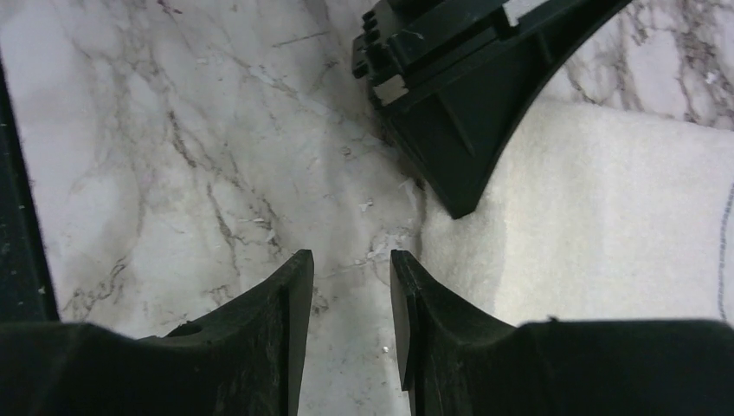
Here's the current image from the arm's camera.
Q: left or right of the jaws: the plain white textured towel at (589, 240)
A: Right
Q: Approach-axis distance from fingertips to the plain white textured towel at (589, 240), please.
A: 3.4 centimeters
